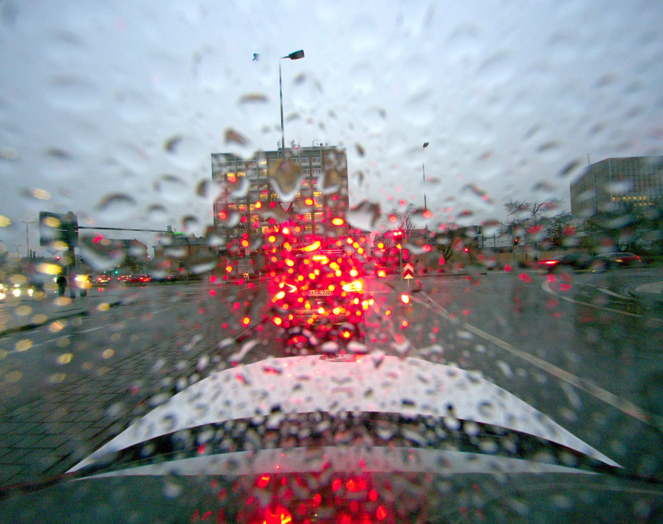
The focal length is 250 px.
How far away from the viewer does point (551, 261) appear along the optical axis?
1971cm

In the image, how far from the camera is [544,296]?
944 centimetres

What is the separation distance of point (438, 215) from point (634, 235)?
58922 mm

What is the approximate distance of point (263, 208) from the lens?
12486mm

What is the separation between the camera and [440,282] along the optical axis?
39.2 feet

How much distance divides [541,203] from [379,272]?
50000 mm

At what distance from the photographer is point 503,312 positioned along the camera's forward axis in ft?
23.1

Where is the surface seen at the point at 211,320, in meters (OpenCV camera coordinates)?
(-3.18, 1.51, 6.31)

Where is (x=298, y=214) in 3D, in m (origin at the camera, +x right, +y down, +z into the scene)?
(-1.95, -2.37, 12.80)

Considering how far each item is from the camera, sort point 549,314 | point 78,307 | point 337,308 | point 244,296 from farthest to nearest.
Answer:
point 244,296 → point 78,307 → point 549,314 → point 337,308

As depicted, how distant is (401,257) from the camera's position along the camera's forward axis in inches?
494

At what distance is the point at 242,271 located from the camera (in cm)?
2880

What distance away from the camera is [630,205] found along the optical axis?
44.9 meters

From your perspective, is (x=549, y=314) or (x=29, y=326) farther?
(x=29, y=326)

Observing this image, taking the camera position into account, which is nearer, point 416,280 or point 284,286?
point 284,286

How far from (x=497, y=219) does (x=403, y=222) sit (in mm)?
40909

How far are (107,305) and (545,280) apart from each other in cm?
2212

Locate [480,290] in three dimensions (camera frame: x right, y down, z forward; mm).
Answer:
(6690, 1345, 11519)

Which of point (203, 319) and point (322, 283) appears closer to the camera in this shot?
point (322, 283)

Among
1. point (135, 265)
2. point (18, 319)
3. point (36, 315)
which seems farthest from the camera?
point (135, 265)

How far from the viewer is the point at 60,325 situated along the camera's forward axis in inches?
293

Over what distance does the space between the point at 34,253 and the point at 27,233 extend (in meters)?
8.65

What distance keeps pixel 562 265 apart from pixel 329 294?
23.1 metres
